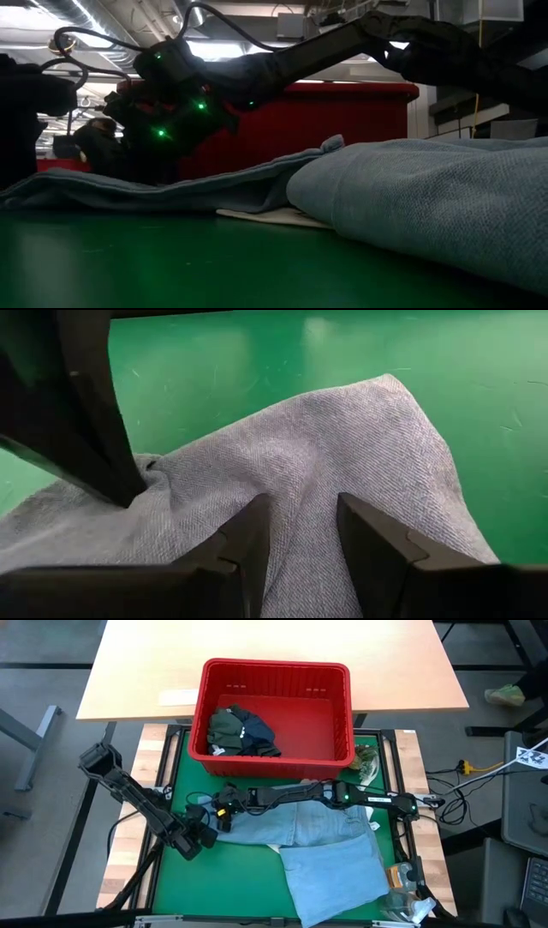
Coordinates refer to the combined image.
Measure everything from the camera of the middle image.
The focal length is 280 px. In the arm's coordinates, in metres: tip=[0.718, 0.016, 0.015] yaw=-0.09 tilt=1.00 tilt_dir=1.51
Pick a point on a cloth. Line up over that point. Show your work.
Cloth: pixel (360, 456)
Going straight down, the gripper lands at: (300, 513)
Error right in the image ≈ 0.027 m
Error up in the image ≈ 0.025 m
Image right, in the arm's axes = (cos(yaw), sin(yaw)) = (cos(-0.09), sin(-0.09)) = (0.996, -0.090)
Image up, in the arm's axes = (-sin(yaw), cos(yaw)) = (0.090, 0.996)
Move = error right × image right + error up × image up = 0.027 × (0.996, -0.090) + 0.025 × (0.090, 0.996) = (0.029, 0.022) m
Target = tip + move = (0.718, 0.016) + (0.029, 0.022) = (0.747, 0.038) m
Length of the move = √(0.029² + 0.022²) = 0.036 m
Lined up before moving (within 0.02 m)? 0.036 ≥ 0.02, so no
